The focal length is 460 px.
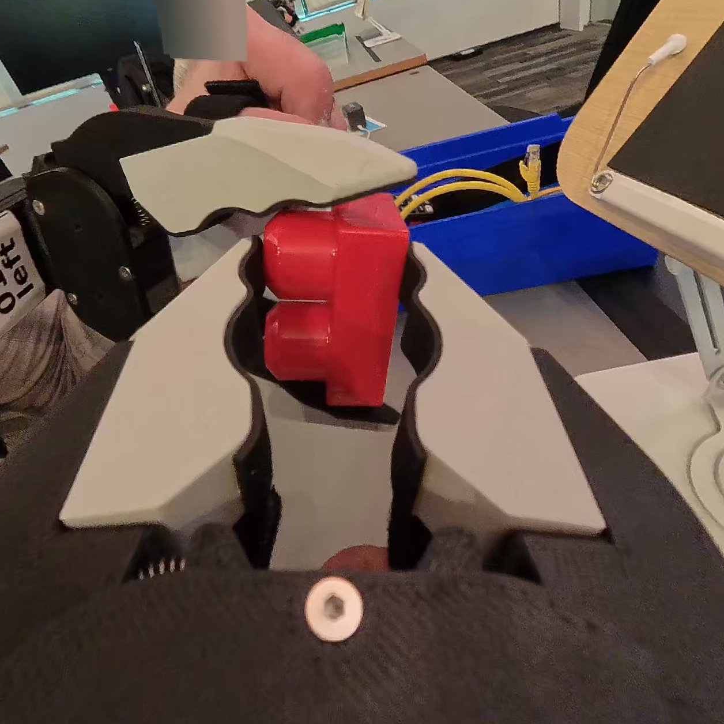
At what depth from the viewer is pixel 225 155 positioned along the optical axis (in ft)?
0.39

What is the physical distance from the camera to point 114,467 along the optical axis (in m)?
0.07

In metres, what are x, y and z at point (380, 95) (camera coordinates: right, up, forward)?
(0.048, 0.898, 1.442)

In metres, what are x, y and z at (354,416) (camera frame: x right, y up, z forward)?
(-0.005, -0.017, 0.164)

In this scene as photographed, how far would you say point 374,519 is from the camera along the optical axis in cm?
33.5

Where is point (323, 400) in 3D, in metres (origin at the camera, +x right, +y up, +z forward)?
(-0.015, -0.012, 0.161)

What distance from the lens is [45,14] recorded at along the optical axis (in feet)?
8.99

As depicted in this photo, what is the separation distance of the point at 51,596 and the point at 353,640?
0.04 m

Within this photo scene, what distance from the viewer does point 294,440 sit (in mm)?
398

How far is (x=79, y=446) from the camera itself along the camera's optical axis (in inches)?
2.81

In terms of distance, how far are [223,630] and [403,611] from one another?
1.9 centimetres

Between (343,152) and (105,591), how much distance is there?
0.329 ft

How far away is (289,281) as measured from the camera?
0.13m

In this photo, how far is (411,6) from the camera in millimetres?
4053

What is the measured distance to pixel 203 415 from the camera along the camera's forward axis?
77 mm
